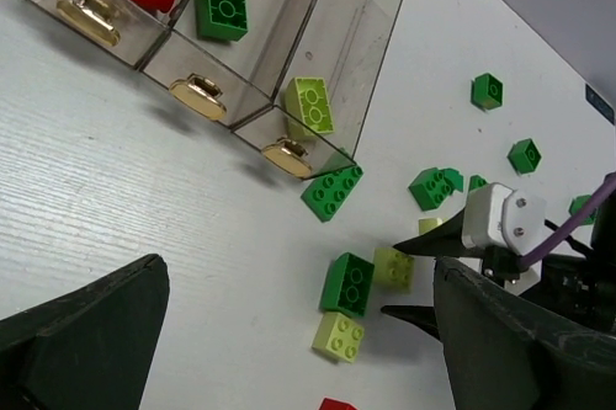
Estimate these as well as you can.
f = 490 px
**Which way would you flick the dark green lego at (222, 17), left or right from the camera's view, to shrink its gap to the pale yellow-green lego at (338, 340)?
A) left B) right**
B

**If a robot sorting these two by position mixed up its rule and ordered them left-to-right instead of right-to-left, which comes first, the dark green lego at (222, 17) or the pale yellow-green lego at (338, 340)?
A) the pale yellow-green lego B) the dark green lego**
B

